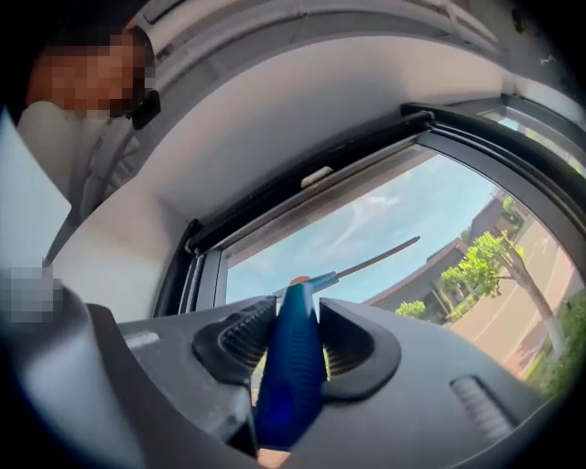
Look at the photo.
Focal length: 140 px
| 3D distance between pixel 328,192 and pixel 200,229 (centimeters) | 44.4 |
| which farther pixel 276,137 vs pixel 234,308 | pixel 276,137 |
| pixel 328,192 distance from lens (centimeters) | 37.4 |
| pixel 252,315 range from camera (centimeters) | 6.7 |
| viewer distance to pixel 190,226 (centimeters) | 40.3 |
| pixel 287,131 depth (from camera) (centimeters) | 31.6 |
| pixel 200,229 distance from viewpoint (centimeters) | 42.8 |
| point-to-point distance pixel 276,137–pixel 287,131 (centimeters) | 3.6 |
